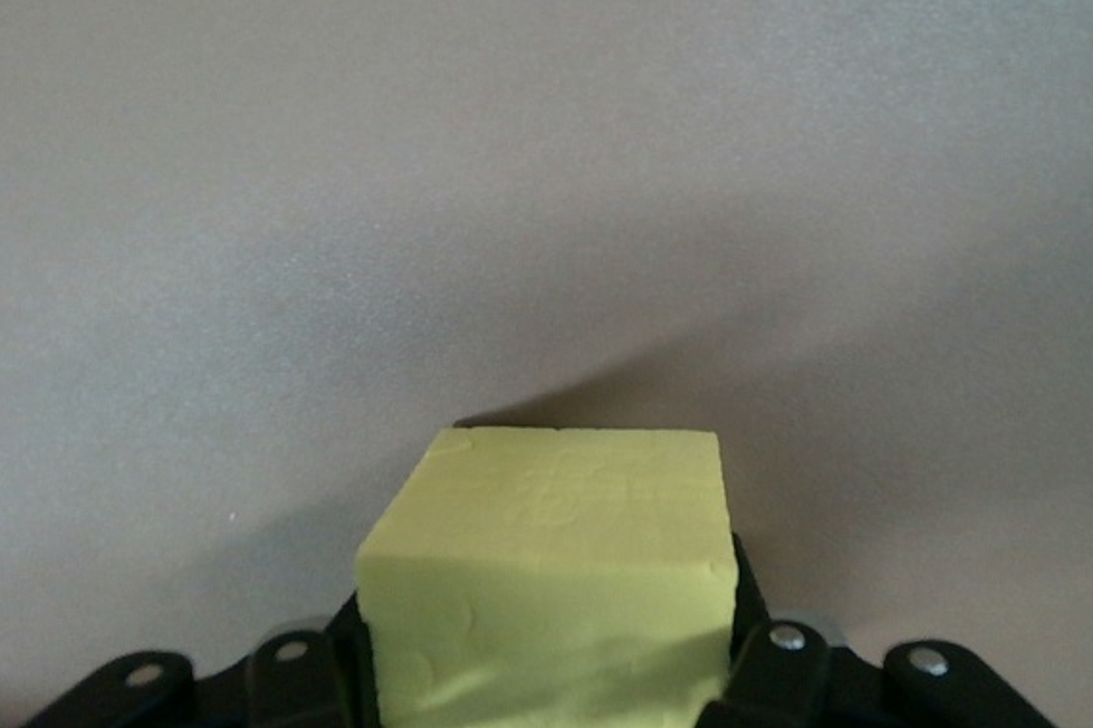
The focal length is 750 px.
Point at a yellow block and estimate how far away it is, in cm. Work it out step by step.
Location: (544, 571)
Endpoints: (358, 588), (732, 588)
Apparent size = 732 - 358 = 374 px
Physical size: about 6.0 cm
Distance = focal length * physical size / apparent size = 750 * 6.0 / 374 = 12.0 cm
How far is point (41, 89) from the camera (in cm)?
17.1
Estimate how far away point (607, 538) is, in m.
0.12
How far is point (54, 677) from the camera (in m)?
0.20
